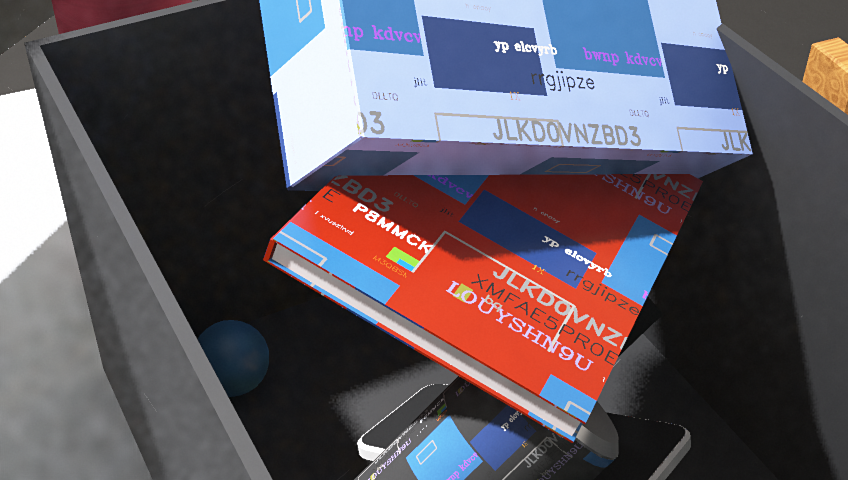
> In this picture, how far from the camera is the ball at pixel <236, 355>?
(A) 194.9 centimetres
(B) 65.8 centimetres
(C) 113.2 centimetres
B
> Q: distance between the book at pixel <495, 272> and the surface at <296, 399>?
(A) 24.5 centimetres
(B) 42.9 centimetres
A
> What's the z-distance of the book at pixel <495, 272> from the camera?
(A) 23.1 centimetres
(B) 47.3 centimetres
B
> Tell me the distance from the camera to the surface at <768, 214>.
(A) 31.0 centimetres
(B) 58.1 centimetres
B
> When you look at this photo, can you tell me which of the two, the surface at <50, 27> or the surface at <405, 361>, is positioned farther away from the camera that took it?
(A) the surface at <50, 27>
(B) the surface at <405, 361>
A
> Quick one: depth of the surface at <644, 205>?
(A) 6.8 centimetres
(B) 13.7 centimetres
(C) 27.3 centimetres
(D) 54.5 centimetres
D
